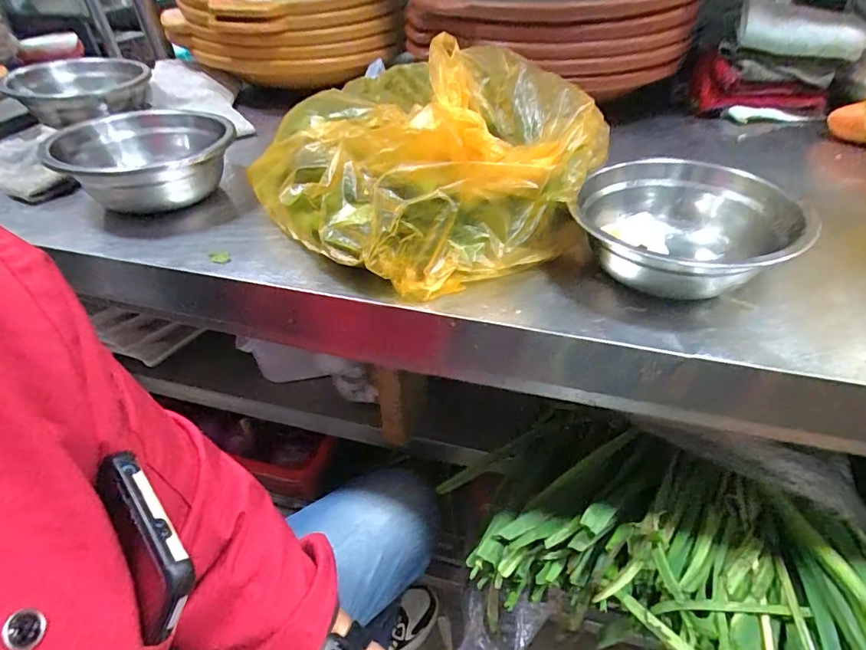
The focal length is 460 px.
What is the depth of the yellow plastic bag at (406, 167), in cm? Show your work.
Edge pixels: (294, 106), (569, 242)
Real size ≈ 28.0 cm
Size in pixels = √((569 − 294)² + (242 − 106)²) = 307 px
Depth = focal length × real size ÷ size in pixels = 460 × 28.0 ÷ 307 = 42.0 cm
